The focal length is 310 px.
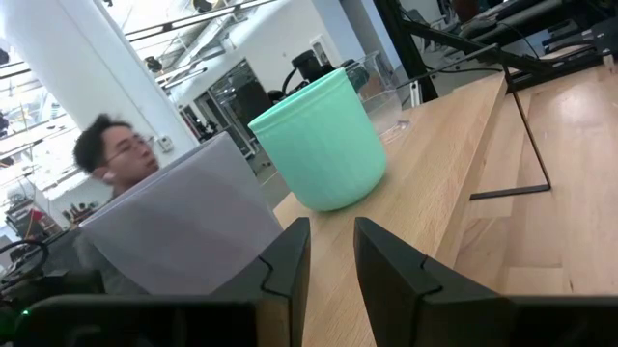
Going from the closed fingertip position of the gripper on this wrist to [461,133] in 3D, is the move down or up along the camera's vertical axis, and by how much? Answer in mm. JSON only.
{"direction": "up", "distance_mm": 52}

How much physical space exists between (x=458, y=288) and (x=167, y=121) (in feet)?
9.69

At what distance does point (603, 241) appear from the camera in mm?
268

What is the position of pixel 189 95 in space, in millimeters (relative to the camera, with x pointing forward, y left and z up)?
(5072, 1914, 1305)

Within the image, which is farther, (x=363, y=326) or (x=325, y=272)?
(x=325, y=272)

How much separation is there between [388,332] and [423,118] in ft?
0.95

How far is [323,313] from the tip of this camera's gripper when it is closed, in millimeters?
58

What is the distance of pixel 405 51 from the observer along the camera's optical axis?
2.326 ft

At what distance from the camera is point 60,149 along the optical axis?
343.0cm

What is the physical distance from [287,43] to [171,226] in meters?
5.95

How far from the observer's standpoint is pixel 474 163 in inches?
8.15

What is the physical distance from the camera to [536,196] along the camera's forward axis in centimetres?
35.5

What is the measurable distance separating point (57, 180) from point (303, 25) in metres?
4.38

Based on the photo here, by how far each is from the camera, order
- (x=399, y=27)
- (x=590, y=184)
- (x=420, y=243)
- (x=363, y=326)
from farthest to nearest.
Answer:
(x=399, y=27) > (x=590, y=184) > (x=420, y=243) > (x=363, y=326)

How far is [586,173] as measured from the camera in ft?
1.14

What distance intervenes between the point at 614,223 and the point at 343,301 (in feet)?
0.95

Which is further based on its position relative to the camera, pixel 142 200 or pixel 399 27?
pixel 399 27

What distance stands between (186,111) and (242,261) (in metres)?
5.35

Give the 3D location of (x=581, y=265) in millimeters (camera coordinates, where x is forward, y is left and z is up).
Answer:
(259, -229, -75)

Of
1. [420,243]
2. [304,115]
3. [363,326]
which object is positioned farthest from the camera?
[304,115]

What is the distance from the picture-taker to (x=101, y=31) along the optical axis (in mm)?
2484

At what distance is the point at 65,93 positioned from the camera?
2.48 meters

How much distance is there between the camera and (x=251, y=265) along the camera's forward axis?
70 mm

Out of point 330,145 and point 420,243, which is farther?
point 330,145

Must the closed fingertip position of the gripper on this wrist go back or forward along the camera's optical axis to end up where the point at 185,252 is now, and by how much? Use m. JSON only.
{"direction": "forward", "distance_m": 0.034}

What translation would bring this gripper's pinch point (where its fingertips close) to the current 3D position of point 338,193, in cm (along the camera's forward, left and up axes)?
(11.6, -1.2, 0.6)

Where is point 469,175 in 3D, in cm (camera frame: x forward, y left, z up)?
(19.7, -10.3, 0.0)
